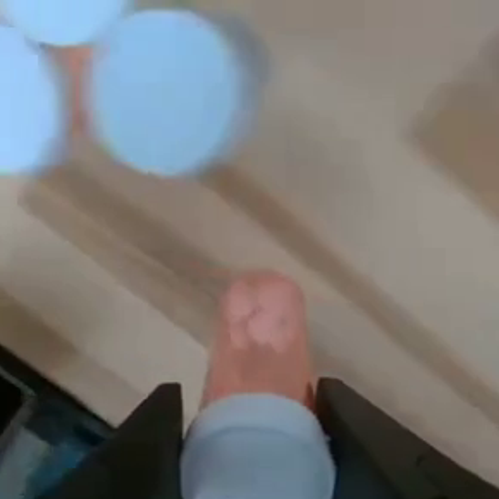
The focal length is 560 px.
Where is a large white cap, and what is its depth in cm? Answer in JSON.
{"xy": [172, 80], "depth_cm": 9.6}
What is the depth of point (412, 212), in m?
0.16
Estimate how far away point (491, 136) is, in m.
0.15
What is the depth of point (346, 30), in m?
0.14
